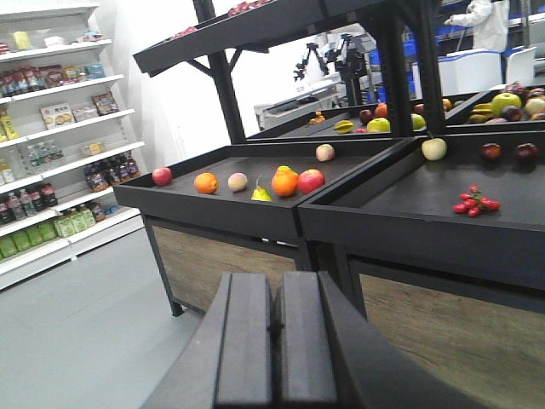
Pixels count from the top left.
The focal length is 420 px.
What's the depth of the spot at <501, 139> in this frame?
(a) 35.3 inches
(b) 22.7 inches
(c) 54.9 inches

(c) 54.9 inches

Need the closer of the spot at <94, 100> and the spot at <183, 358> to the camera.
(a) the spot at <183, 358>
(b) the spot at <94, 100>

(a) the spot at <183, 358>

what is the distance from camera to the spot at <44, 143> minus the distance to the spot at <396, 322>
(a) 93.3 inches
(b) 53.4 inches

(a) 93.3 inches

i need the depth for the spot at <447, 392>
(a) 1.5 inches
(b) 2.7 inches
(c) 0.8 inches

(b) 2.7 inches

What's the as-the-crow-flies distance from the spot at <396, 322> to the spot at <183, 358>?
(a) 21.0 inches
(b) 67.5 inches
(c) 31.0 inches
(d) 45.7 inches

(d) 45.7 inches

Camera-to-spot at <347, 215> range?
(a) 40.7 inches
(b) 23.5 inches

(a) 40.7 inches

